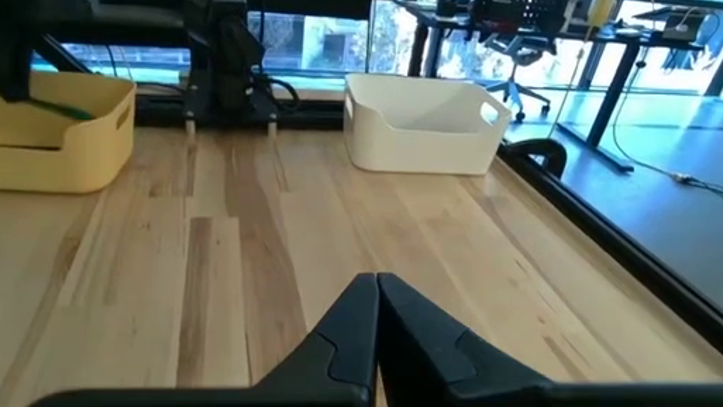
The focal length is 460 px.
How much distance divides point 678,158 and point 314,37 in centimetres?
266.1

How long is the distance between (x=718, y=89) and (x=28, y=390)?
5723 mm

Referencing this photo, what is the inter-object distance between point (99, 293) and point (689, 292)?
0.487 metres

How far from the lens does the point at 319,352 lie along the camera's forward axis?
0.216 ft

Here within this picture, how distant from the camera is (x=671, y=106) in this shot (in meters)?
4.388

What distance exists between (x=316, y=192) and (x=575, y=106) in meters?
3.720

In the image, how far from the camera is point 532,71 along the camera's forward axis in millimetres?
3648

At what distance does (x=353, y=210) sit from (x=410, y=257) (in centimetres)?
8.8

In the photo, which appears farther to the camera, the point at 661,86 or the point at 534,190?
the point at 661,86

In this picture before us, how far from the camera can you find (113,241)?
0.377 meters

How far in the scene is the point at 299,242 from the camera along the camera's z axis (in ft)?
1.357

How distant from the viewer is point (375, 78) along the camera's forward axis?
2.065 ft

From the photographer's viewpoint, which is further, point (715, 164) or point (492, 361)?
point (715, 164)

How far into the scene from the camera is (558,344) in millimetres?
350

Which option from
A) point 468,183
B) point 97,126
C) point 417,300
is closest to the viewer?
point 417,300

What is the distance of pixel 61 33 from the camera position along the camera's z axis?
810 millimetres

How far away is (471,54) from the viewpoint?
11.450 feet

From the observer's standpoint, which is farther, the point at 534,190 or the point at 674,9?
the point at 674,9

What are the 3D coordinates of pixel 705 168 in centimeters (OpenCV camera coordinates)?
(229.3, -23.4, 314.4)

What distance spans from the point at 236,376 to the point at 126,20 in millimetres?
803

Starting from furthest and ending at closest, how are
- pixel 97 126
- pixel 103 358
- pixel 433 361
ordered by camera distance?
pixel 97 126 > pixel 103 358 > pixel 433 361

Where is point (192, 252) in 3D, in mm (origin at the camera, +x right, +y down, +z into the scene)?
(-144, 42, 380)

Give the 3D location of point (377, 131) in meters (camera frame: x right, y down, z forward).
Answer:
(0.017, -0.083, 0.529)
